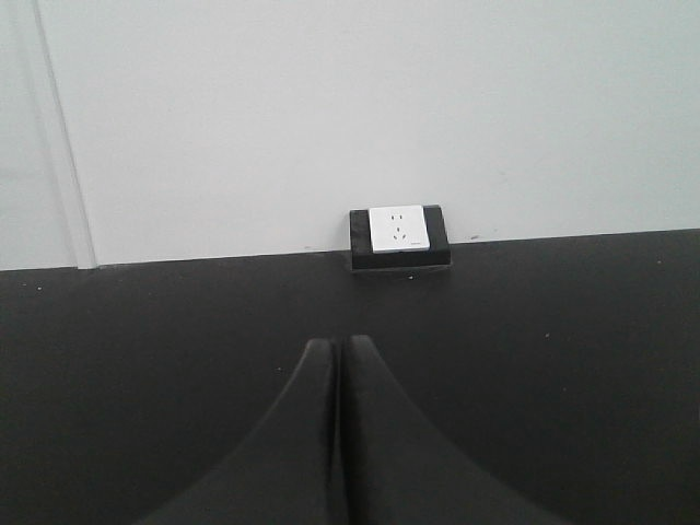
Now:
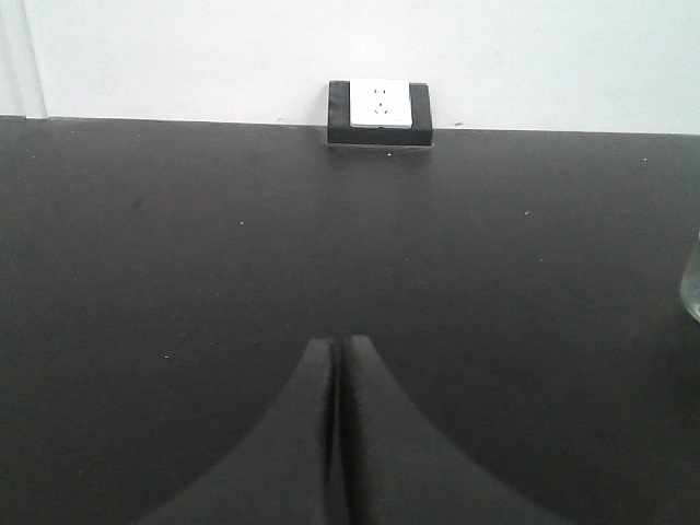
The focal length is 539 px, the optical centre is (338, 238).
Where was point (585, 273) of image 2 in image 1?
[609, 399]
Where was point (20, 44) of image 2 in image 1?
[73, 205]
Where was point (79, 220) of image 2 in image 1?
[132, 377]
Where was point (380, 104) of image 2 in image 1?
[397, 229]
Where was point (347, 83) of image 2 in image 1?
[366, 212]
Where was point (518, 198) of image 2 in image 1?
[538, 316]
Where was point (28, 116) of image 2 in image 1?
[80, 267]
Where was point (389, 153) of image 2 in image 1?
[411, 276]
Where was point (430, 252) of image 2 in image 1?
[457, 385]
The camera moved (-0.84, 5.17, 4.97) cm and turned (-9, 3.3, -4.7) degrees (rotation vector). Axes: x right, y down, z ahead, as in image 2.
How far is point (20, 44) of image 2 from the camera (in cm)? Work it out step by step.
Match in image 1: (73, 205)
Lens distortion: small
With the camera's turn undone = (73, 205) rotated by (9, -3.3, 4.7) degrees = (33, 92)
Disparity in y = 92 - 44 = 48 px
Pixels from centre = 92 - 238 = -146 px
Depth = (focal length * move down - pixels from centre * move ahead) / disparity = (539 * 5.17 - (-146) * 4.97) / 48 = (2786.63 - (-725.62)) / 48 = 3512.25 / 48 = 73.2 cm
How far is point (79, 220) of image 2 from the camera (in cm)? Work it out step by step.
Match in image 1: (132, 377)
Lens distortion: small
With the camera's turn undone = (132, 377) rotated by (9, -3.3, 4.7) degrees = (94, 273)
Disparity in y = 273 - 220 = 53 px
Pixels from centre = 273 - 238 = 35 px
Depth = (focal length * move down - pixels from centre * move ahead) / disparity = (539 * 5.17 - 35 * 4.97) / 53 = (2786.63 - 173.95) / 53 = 2612.68 / 53 = 49.3 cm
